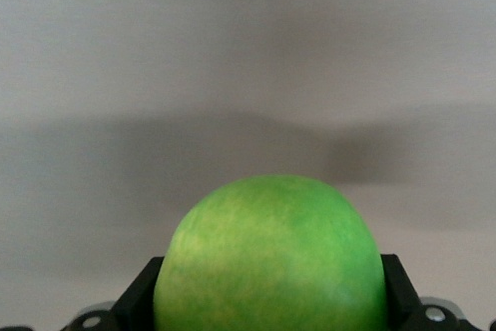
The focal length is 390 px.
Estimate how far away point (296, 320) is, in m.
0.107
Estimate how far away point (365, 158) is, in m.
0.211
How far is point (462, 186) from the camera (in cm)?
21.1
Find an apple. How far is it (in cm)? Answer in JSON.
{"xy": [270, 275], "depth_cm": 10.9}
